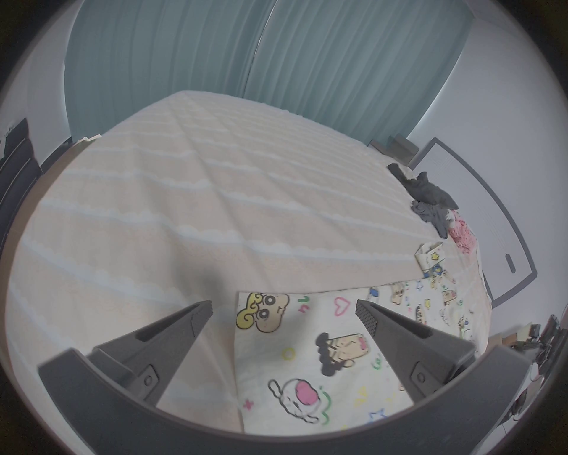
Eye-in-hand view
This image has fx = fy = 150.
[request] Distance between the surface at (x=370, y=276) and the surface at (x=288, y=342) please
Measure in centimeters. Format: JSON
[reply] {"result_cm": 15.4}
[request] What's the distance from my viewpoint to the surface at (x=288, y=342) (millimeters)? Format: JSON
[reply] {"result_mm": 114}
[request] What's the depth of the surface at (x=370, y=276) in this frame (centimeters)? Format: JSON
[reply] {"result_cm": 20.1}
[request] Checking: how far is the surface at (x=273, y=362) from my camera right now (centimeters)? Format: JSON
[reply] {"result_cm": 10.0}
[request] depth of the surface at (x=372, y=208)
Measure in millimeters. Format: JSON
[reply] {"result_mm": 341}
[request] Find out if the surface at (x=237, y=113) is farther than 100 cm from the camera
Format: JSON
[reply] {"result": false}
